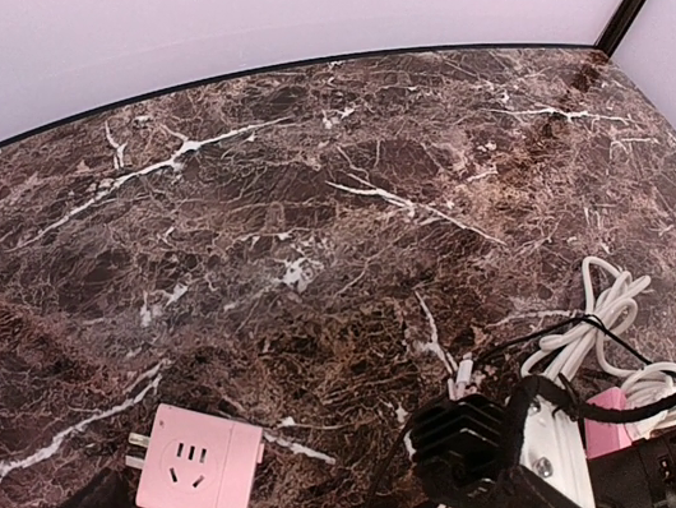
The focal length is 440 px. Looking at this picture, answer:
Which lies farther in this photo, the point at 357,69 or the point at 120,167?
the point at 357,69

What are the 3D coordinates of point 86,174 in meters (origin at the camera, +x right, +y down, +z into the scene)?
(-0.229, -0.075, 0.351)

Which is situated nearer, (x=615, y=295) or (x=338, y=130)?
(x=615, y=295)

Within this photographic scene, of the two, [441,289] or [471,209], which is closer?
[441,289]

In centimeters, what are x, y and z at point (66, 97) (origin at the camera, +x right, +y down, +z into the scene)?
(-28.2, -16.8, 38.0)

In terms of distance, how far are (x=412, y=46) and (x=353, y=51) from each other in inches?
3.52

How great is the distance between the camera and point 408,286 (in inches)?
13.54

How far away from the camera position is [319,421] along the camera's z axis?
28.0cm

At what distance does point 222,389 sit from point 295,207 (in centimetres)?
16.1

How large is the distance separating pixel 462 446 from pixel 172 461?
156mm

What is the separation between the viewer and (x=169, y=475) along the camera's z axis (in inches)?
7.69

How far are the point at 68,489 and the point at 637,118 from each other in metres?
0.827

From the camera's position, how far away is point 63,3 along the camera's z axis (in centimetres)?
29.9

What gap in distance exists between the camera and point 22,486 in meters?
0.215

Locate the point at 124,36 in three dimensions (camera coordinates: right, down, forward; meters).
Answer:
(-0.207, -0.218, 0.361)

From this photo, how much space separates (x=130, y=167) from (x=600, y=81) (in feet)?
2.264

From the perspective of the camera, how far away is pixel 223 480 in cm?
19.9

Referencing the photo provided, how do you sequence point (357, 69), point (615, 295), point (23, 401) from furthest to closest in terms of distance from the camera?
point (357, 69) > point (615, 295) > point (23, 401)

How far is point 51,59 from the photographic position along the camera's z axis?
1.106 feet

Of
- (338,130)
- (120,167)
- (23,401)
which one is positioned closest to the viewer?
(23,401)

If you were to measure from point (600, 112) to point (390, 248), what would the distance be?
1.424 feet

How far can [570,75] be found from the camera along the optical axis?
1.892 ft

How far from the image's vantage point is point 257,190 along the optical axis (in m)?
0.368
